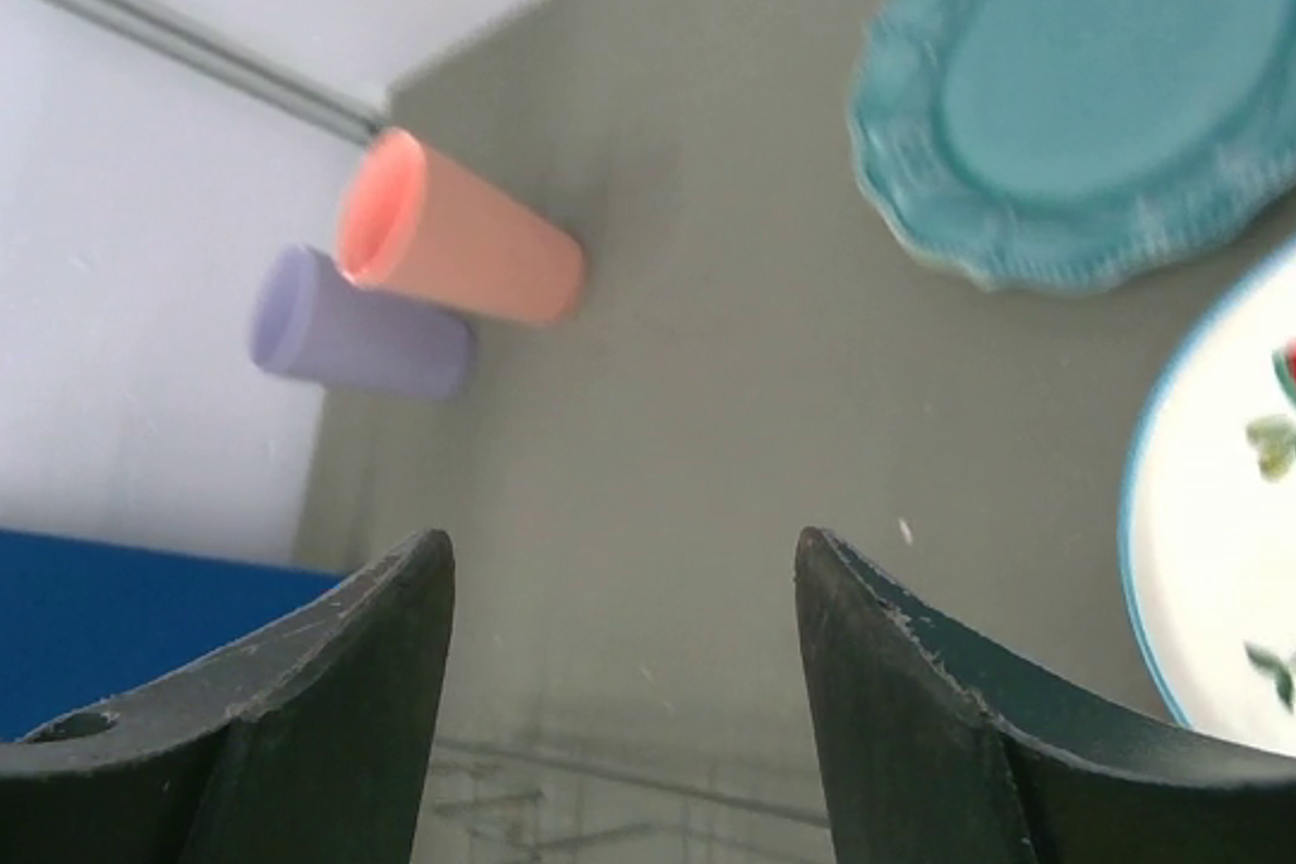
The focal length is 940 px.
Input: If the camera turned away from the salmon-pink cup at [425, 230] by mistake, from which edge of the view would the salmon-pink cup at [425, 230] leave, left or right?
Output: left
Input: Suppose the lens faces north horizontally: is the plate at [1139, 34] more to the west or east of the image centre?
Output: east
